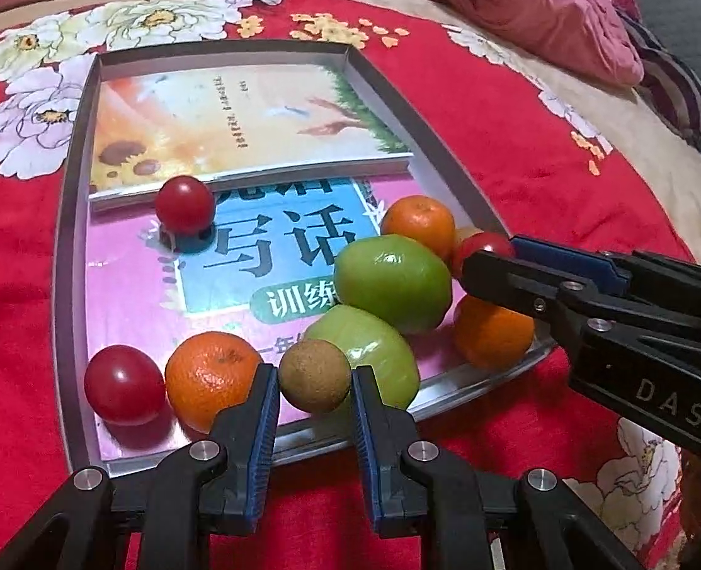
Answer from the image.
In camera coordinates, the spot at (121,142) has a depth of 197 mm.
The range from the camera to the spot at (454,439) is 169 mm.
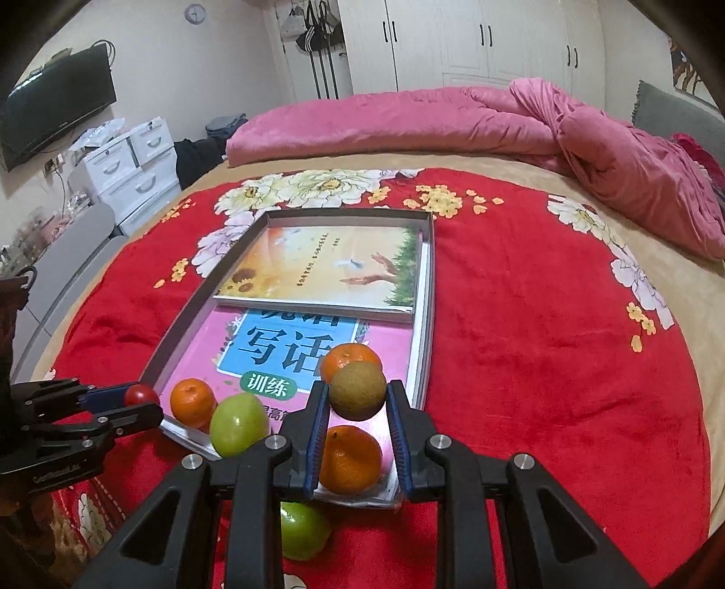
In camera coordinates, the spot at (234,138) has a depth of 654 mm.
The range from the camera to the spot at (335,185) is 433 mm.
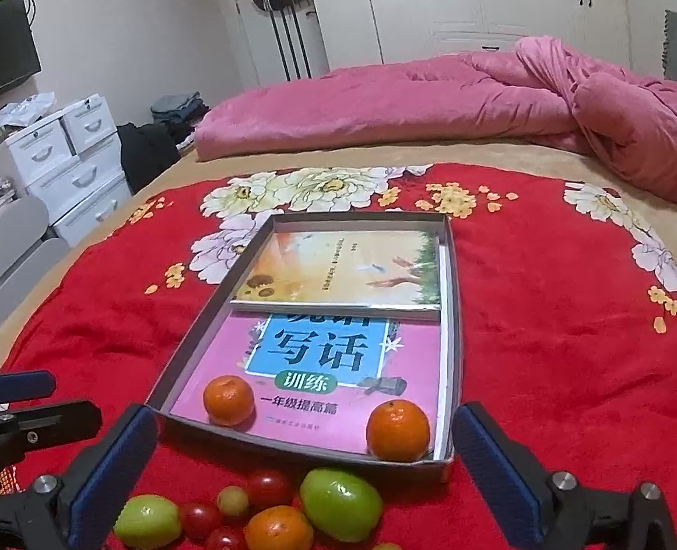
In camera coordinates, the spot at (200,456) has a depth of 229 mm.
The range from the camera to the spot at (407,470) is 184 mm.
